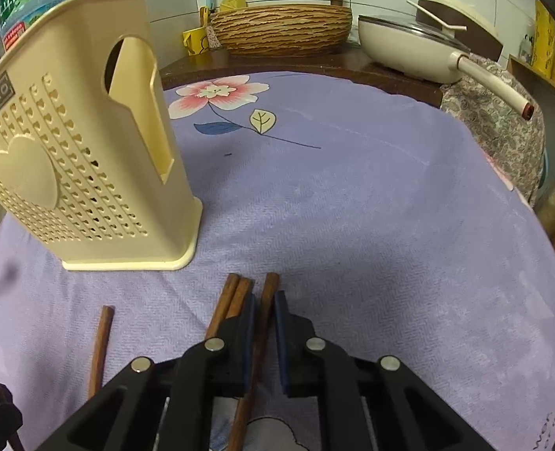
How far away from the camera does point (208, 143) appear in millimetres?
230

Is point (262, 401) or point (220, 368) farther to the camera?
point (262, 401)

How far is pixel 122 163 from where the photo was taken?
81 millimetres

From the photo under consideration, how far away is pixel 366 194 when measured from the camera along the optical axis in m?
0.169

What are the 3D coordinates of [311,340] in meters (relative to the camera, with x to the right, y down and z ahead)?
(0.013, 0.042, 0.080)

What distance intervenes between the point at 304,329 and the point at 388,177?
0.143 meters

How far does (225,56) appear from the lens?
0.549m

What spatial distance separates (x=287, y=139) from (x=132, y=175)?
0.535 feet

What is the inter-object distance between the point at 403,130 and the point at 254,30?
16.52 inches

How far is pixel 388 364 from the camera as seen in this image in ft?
0.211

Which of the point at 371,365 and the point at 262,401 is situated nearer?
the point at 371,365

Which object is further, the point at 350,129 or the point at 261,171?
the point at 350,129

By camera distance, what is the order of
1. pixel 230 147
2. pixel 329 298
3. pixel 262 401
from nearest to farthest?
pixel 262 401
pixel 329 298
pixel 230 147

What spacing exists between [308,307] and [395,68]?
536mm

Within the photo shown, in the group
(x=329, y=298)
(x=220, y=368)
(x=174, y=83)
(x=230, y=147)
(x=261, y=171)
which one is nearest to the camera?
(x=220, y=368)

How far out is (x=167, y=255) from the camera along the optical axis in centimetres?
13.7

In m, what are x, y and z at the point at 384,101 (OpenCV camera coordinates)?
(0.143, -0.166, 0.269)

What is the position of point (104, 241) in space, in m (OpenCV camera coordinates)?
(-0.105, 0.009, 0.120)

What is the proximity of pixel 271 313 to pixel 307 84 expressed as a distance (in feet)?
1.079

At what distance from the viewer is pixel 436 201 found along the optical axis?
15.7 centimetres

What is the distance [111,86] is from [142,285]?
12.6cm

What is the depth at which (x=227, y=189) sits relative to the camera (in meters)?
0.184

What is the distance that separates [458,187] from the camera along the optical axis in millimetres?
161
